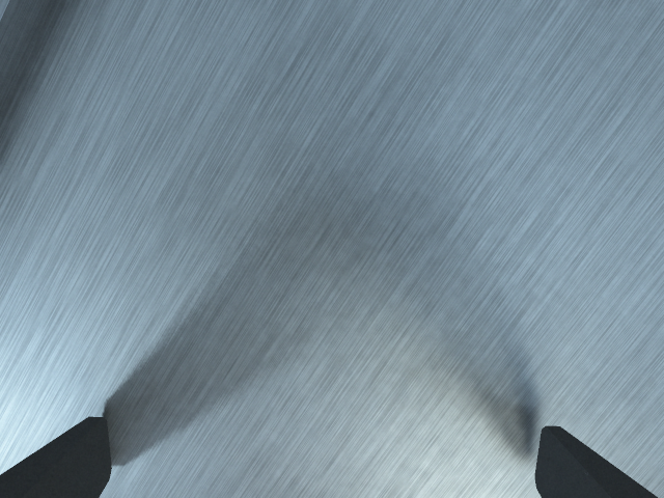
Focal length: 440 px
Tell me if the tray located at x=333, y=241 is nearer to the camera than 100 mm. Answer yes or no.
yes
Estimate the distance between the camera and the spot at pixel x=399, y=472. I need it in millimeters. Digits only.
93
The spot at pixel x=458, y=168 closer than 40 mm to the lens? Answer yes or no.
no
